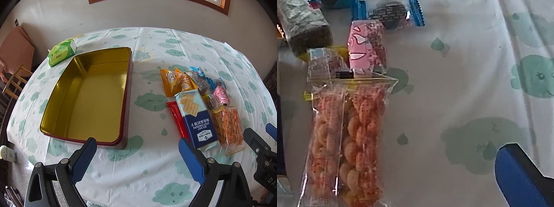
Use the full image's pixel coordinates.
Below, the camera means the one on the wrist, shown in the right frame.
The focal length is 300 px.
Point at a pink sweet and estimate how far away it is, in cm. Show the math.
Position in the image: (368, 41)
Endpoints: (348, 48), (384, 46)
Apparent span = √((384 - 348)² + (48 - 46)²) = 36 px
Real span ≈ 2.6 cm
Distance = focal length × real span / apparent span = 300 × 2.6 / 36 = 21.7 cm
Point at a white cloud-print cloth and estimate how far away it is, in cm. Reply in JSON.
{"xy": [543, 32], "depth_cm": 25.9}
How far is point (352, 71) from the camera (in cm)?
20.9
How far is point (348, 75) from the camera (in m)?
0.20
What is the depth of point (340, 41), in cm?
25.9
